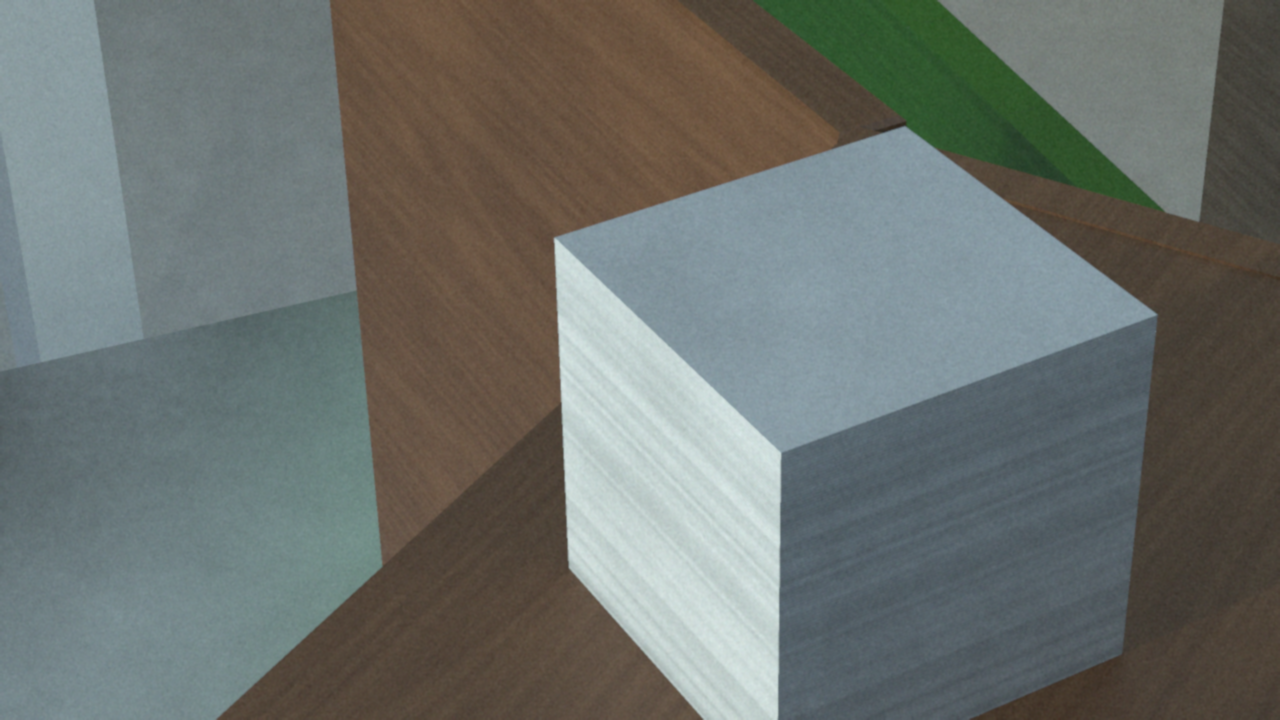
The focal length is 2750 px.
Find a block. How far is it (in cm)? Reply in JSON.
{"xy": [851, 439], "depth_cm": 31.1}
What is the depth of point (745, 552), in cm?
32.2
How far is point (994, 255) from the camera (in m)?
0.34
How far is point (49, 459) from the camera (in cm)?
120.3
